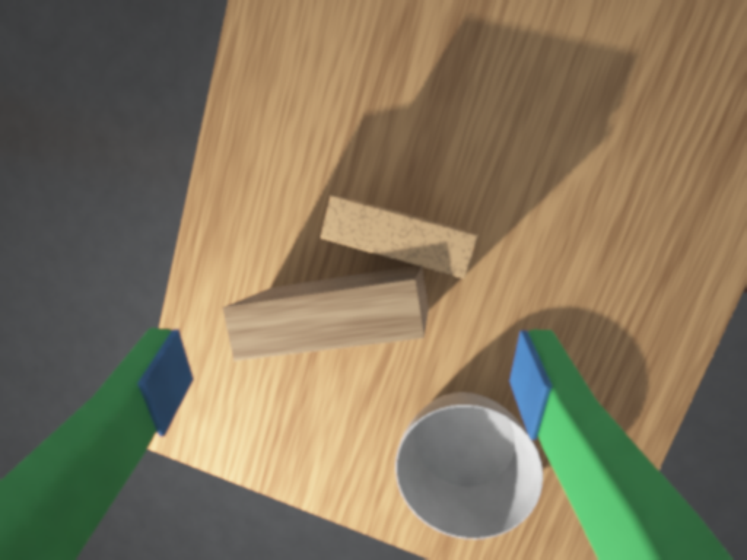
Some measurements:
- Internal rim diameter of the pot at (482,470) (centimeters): 13.4 centimeters
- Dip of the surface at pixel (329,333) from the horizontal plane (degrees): 0°
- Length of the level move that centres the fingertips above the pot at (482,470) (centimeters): 20.5 centimeters
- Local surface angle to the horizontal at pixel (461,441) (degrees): 0°
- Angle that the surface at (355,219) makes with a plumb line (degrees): 90°
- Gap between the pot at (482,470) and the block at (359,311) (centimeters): 7.9 centimeters
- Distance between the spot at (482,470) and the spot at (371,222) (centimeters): 30.3 centimeters
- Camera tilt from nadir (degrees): 12°
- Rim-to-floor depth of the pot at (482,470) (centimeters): 6.3 centimeters
